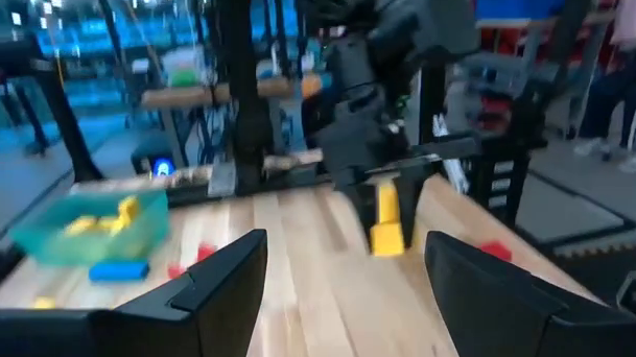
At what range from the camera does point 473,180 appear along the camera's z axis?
0.73 metres

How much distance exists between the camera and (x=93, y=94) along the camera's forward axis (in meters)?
3.67

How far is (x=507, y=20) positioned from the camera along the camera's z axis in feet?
8.34

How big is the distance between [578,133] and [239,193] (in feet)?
9.21

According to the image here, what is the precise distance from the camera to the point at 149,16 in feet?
11.21

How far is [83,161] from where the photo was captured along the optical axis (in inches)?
104.33

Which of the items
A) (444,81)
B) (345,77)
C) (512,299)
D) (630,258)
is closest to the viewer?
(512,299)

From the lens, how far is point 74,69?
3.56 metres

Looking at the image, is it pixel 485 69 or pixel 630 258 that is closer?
pixel 630 258

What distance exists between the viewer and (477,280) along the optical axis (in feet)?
0.25

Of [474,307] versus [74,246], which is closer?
[474,307]

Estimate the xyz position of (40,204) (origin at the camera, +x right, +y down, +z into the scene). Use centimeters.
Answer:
(-213.0, 19.7, 255.5)

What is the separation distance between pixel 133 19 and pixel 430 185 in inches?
151.32

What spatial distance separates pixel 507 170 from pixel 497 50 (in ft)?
9.08

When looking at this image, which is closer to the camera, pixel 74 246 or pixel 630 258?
pixel 74 246

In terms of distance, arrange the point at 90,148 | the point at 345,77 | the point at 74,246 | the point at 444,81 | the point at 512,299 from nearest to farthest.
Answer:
the point at 512,299 → the point at 345,77 → the point at 74,246 → the point at 444,81 → the point at 90,148

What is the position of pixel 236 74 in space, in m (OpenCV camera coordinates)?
(-0.131, -0.166, 0.544)

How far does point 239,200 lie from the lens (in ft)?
2.09

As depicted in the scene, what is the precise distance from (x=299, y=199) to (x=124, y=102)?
3.85 metres

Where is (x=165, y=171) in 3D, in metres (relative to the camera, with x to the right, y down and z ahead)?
(-0.913, -0.040, 2.017)

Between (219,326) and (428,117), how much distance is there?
2.083 ft

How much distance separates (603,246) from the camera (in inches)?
61.52

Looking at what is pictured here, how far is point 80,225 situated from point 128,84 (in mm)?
3715
